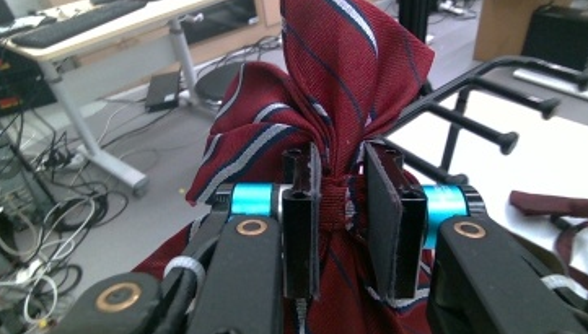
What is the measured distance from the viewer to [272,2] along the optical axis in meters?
2.686

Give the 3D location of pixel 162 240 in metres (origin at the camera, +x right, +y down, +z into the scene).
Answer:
(-0.469, 0.261, 1.285)

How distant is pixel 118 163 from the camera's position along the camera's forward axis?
1.550m

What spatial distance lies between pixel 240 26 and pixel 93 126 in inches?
50.89

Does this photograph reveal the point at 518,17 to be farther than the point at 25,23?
Yes

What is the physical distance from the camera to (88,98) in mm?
1536

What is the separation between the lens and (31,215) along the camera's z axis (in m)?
1.380

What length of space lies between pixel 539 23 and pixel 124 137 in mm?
2191

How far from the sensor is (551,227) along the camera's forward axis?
344 mm

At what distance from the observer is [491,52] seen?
6.510 feet

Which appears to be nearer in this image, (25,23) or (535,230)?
(535,230)

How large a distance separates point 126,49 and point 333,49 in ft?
5.806

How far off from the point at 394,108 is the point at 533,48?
215.8 centimetres

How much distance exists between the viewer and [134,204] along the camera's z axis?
144.3cm

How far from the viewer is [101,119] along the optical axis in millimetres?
2037

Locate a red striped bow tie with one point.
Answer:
(344, 65)

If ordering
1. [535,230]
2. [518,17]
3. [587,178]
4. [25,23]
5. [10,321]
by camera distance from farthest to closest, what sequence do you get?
[518,17] > [25,23] > [10,321] > [587,178] > [535,230]

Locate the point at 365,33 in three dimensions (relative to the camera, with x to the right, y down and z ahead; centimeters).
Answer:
(1.8, -3.4, 8.9)
